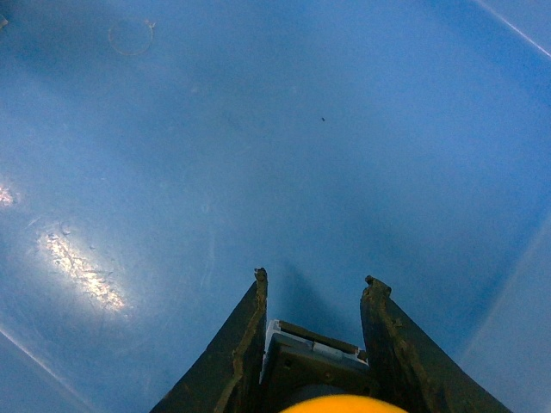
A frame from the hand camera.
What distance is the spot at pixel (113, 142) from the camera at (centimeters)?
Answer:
12.0 cm.
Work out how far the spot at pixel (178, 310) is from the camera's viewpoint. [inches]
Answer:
4.5 in.
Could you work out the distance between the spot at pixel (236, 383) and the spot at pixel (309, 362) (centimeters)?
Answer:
2.5 cm.
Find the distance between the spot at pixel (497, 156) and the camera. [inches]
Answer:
5.2 in.
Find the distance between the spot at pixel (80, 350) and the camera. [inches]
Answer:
4.3 in.
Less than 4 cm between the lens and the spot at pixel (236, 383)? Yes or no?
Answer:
No.
